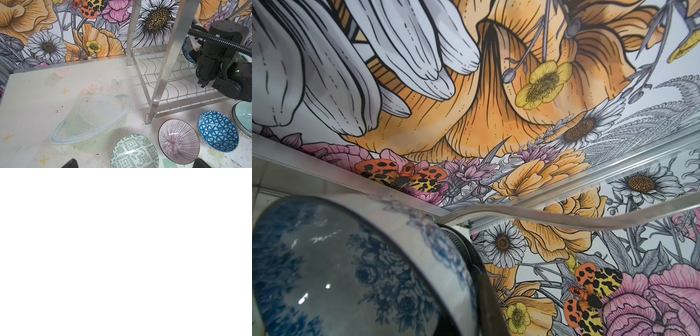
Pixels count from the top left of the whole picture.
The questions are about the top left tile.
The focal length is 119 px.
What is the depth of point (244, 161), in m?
0.359
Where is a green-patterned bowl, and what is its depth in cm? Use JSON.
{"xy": [134, 161], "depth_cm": 33.1}
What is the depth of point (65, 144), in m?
0.349
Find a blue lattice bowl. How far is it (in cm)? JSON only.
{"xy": [217, 130], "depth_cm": 38.3}
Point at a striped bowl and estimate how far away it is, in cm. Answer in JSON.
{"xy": [178, 141], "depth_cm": 36.0}
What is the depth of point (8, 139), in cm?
34.6
